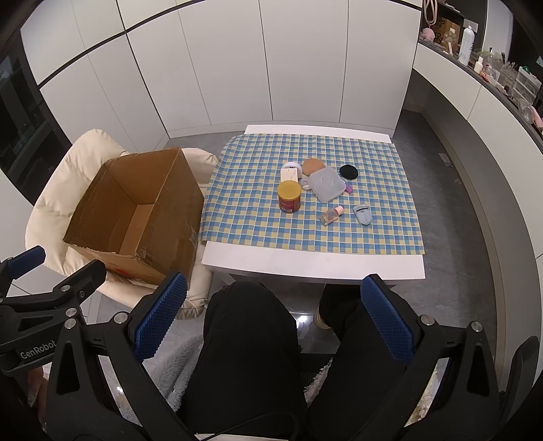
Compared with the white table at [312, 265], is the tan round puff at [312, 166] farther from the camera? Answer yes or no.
Yes
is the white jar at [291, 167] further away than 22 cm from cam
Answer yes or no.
Yes
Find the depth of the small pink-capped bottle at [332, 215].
Roughly 19.3 in
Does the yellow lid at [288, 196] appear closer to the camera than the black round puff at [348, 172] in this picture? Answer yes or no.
Yes
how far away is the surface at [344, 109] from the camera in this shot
Roughly 48.1 in
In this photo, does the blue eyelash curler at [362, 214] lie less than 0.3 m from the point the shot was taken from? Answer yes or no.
No
